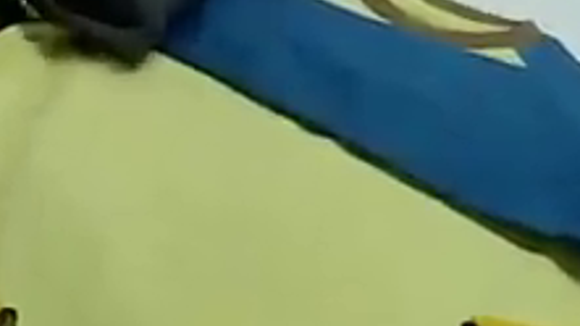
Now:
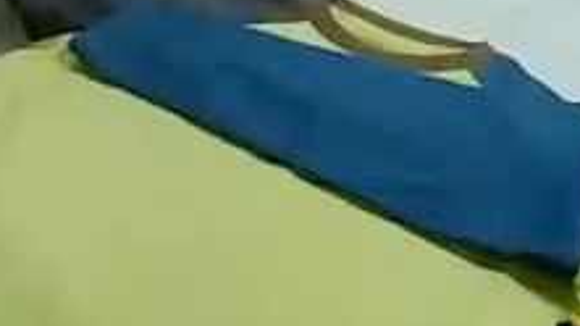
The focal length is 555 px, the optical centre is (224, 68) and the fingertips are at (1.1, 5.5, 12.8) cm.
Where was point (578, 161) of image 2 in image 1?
out of view
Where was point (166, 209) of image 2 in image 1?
[211, 178]
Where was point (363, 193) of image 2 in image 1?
[408, 168]
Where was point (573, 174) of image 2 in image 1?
out of view
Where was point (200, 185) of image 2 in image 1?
[245, 155]
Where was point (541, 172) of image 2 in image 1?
out of view
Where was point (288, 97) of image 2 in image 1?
[333, 69]
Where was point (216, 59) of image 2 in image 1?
[261, 27]
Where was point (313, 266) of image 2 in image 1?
[357, 242]
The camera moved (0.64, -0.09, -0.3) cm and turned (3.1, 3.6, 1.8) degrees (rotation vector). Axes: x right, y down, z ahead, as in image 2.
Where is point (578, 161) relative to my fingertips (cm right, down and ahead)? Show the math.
Same point in image 1: out of view, so can't triangulate
Depth ≈ 25.2 cm
Right of the camera ≈ 19.1 cm
Down from the camera ≈ 5.0 cm
Offset = (right, down, depth) - fingertips = (19.1, 5.0, 25.2) - (1.1, 5.5, 12.8) = (18.0, -0.5, 12.4) cm
Between the fingers? no
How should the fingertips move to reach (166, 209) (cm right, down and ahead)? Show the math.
Same point in image 1: (211, 178)
Lens distortion: too large to triangulate
Depth ≈ 23.4 cm
Right of the camera ≈ -2.5 cm
Down from the camera ≈ 6.1 cm
Offset = (right, down, depth) - fingertips = (-2.5, 6.1, 23.4) - (1.1, 5.5, 12.8) = (-3.6, 0.6, 10.6) cm
Between the fingers? no
